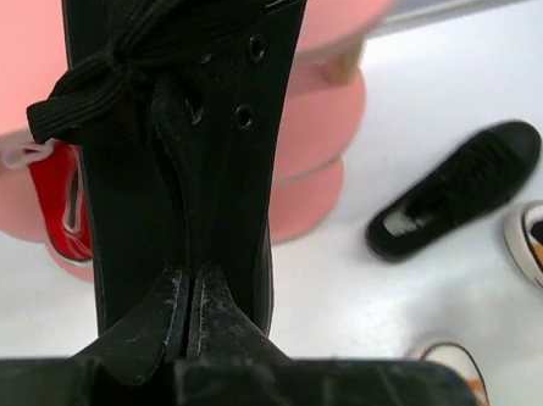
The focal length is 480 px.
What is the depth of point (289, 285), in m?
0.59
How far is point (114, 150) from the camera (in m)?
0.15
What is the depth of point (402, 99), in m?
0.66
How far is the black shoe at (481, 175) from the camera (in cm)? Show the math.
Real size ≈ 24.8 cm
Opposite edges: (382, 258), (536, 130)
Apparent size = √((536 - 382)² + (258 - 130)²) = 200 px
Depth = focal length × real size / apparent size = 480 × 24.8 / 200 = 59.5 cm
